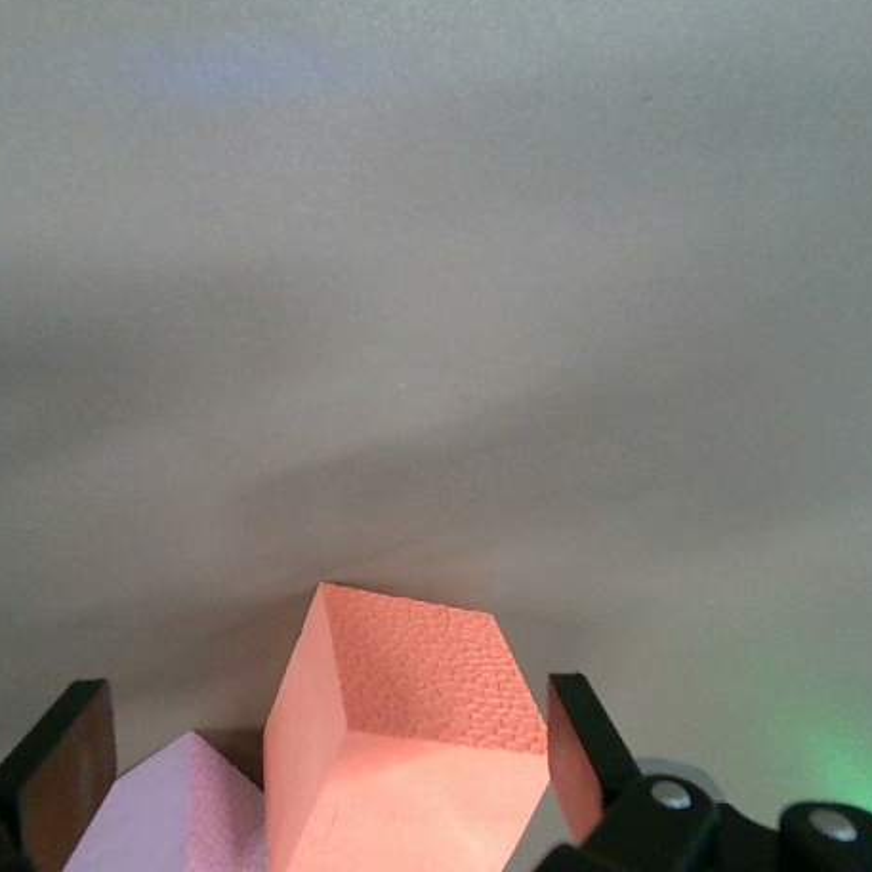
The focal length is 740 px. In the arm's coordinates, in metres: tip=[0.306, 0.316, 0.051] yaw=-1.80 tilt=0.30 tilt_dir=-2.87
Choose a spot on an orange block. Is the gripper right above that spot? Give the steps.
Orange block: at (405, 737)
Spot straight below the gripper: (314, 548)
Error right in the picture ≈ 0.017 m
Error up in the picture ≈ -0.019 m
Picture right, in the arm's axes = (cos(yaw), sin(yaw)) = (cos(-1.80), sin(-1.80)) = (-0.227, -0.974)
Picture up, in the arm's axes = (-sin(yaw), cos(yaw)) = (0.974, -0.227)
Move = error right * picture right + error up * picture up = 0.017 * (-0.227, -0.974) + (-0.019) * (0.974, -0.227) = (-0.022, -0.012) m
Goal = tip + move = (0.306, 0.316) + (-0.022, -0.012) = (0.284, 0.304) m
Length of the move = sqrt((-0.022)^2 + (-0.012)^2) = 0.025 m
Lined up (within 0.02 m)? 0.025 >= 0.02, so no
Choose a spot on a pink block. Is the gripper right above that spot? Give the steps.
Pink block: at (180, 813)
Spot straight below the gripper: (314, 548)
Error right in the picture ≈ -0.044 m
Error up in the picture ≈ -0.069 m
Picture right, in the arm's axes = (cos(yaw), sin(yaw)) = (cos(-1.80), sin(-1.80)) = (-0.227, -0.974)
Picture up, in the arm's axes = (-sin(yaw), cos(yaw)) = (0.974, -0.227)
Move = error right * picture right + error up * picture up = -0.044 * (-0.227, -0.974) + (-0.069) * (0.974, -0.227) = (-0.057, 0.059) m
Goal = tip + move = (0.306, 0.316) + (-0.057, 0.059) = (0.249, 0.375) m
Length of the move = sqrt((-0.057)^2 + 0.059^2) = 0.082 m
Lined up (within 0.02 m)? 0.082 >= 0.02, so no
